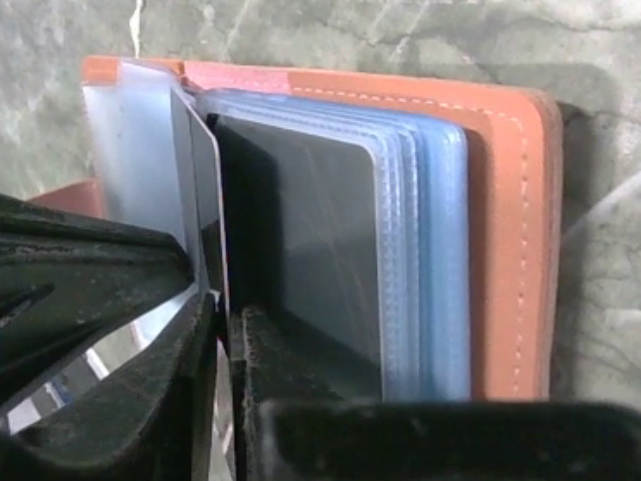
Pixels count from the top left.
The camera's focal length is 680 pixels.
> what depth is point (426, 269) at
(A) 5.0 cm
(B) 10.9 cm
B
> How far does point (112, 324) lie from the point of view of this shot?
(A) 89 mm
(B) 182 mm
B
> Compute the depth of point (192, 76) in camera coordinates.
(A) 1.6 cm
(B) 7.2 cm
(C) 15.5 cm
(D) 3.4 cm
C
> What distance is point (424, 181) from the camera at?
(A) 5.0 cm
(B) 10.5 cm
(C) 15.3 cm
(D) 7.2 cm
B
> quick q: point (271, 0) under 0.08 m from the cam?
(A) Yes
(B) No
B
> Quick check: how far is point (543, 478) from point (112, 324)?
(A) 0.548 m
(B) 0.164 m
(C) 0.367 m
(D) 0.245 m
B
